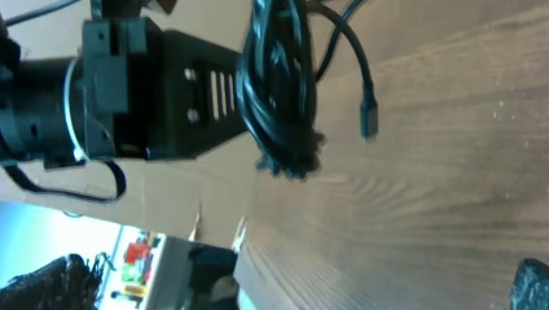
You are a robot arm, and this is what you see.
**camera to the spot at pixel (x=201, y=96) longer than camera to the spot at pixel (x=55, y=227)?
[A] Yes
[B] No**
B

